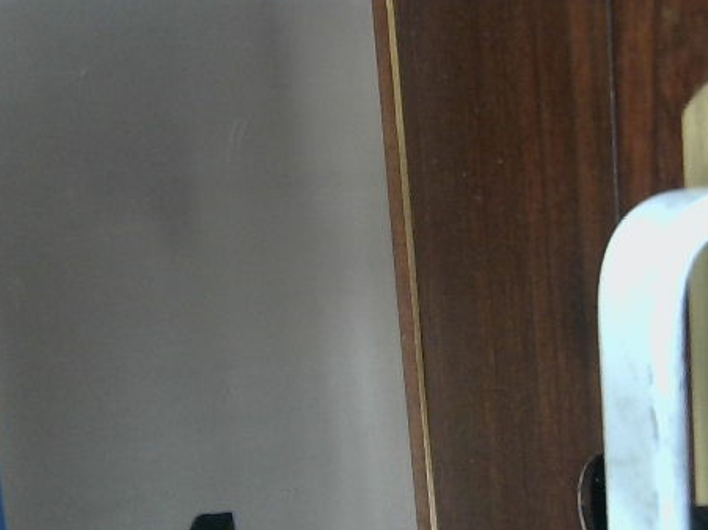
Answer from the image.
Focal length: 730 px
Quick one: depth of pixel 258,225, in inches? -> 9.8
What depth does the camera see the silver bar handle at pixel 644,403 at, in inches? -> 4.7
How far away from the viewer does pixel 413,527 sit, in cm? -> 28.5
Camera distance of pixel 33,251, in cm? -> 22.2
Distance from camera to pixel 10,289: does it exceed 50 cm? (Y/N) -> N.
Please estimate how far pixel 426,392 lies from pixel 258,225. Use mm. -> 86
